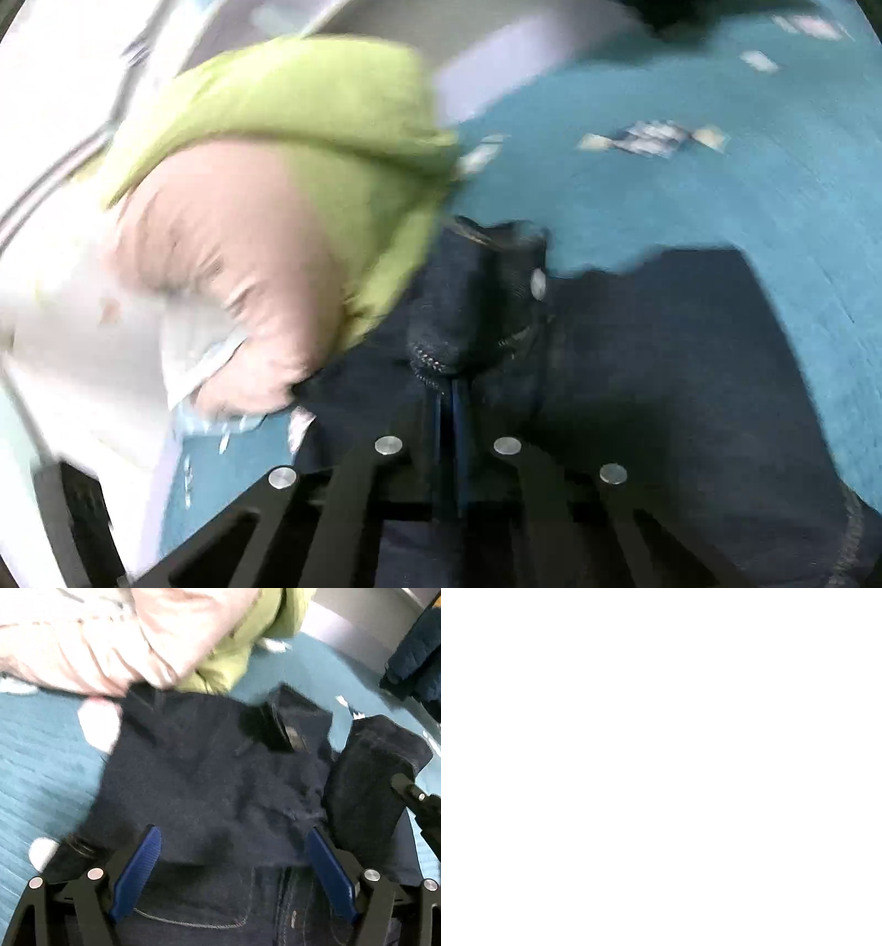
The spot at column 164, row 805 or the spot at column 345, row 719: which one is farther away from the camera? The spot at column 345, row 719 is farther.
What is the direct line distance between the spot at column 113, row 847 and the spot at column 345, row 719? Measure in centimeters. My estimate is 46.1 cm.
Who's farther from the camera here, the spot at column 42, row 706 or the spot at column 198, row 903? That's the spot at column 42, row 706.
Would the spot at column 87, row 848 be farther from the viewpoint than the spot at column 296, row 677? no
From the camera, how far is the spot at column 113, row 847? Measure in centimeters. Looks like 17.6 cm.
